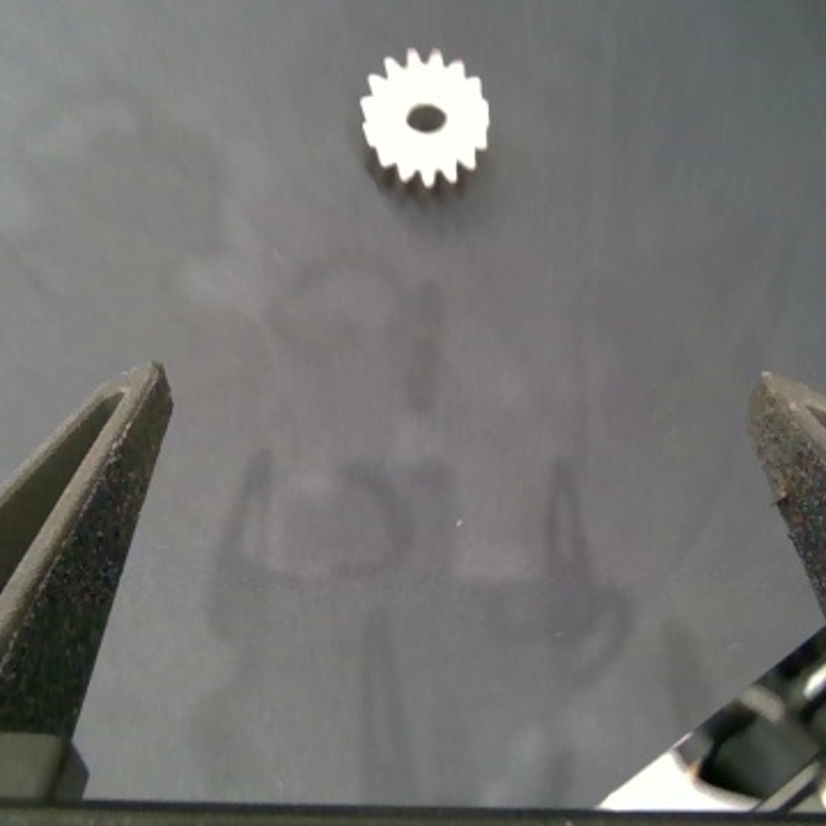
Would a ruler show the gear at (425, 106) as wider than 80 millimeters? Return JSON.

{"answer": false}

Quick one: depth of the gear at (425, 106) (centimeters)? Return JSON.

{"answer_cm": 25.1}

